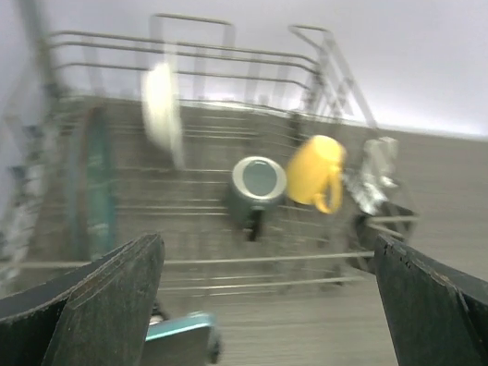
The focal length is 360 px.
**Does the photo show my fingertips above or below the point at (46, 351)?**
Above

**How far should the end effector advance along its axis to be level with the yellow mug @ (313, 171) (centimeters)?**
32.0 centimeters

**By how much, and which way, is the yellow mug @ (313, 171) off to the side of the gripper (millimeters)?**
Right 66 millimeters

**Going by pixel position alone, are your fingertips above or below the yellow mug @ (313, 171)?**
Below

